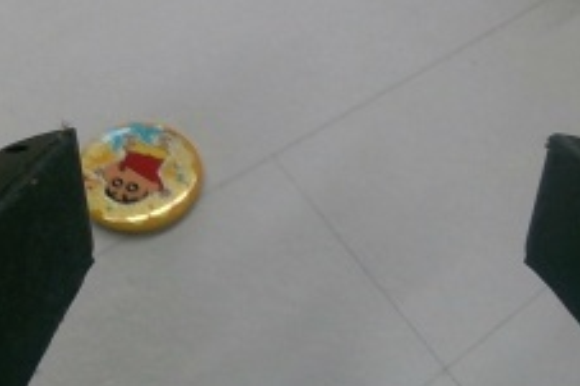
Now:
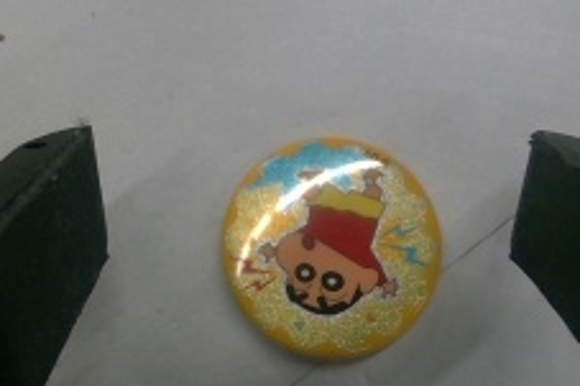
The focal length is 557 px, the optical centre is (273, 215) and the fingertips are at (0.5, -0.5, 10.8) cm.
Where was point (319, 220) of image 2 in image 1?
[131, 158]
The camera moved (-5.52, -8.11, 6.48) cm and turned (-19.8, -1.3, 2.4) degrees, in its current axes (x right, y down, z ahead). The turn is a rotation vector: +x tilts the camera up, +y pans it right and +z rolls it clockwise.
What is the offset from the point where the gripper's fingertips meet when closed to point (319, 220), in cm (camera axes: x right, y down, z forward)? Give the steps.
Same point in image 1: (131, 158)
Lens distortion: small
With the camera's turn undone = (131, 158) rotated by (19.8, 1.3, -2.4) degrees = (124, -45)
Shift in y = -45 − 220 = -265 px
Pixels from centre = -45 − 215 = -260 px
Depth = (focal length × move down − pixels from centre × move ahead) / shift = (557 × (-8.11) − (-260) × 6.48) / (-265) = (-4517.27 − (-1684.8)) / (-265) = -2832.47 / (-265) = 10.7 cm
Right of the camera = (x − centre x) × depth / focal length = (319 − 273) × 10.7 / 557 = 0.9 cm
Down from the camera = (y − centre y) × depth / focal length = (220 − 215) × 10.7 / 557 = 0.1 cm
From the fingertips = (right, down, depth) − fingertips = (0.9, 0.1, 10.7) − (0.5, -0.5, 10.8) = (0.4, 0.6, -0.1) cm
If I closed now, would that point be between the fingertips? yes
